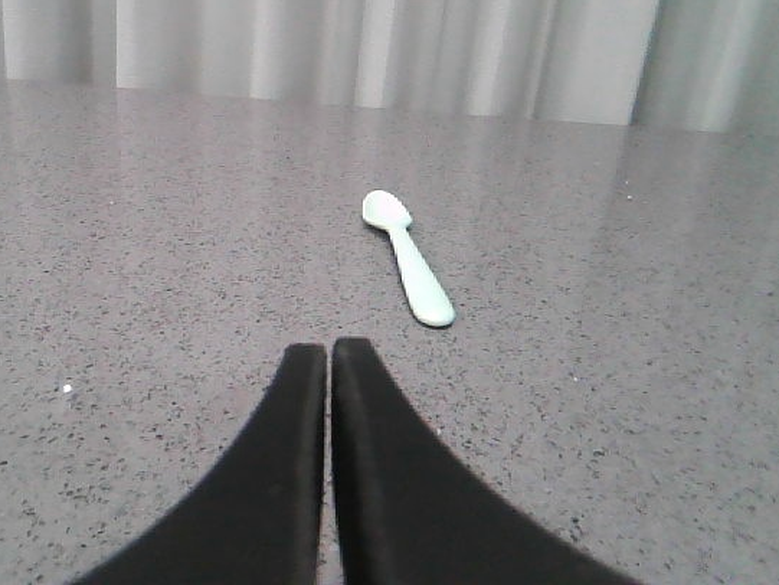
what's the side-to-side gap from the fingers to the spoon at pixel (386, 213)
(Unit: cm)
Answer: 4.8 centimetres to the right.
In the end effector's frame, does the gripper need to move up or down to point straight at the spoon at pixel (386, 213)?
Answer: Down.
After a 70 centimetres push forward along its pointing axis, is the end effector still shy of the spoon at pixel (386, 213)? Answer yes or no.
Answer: No.
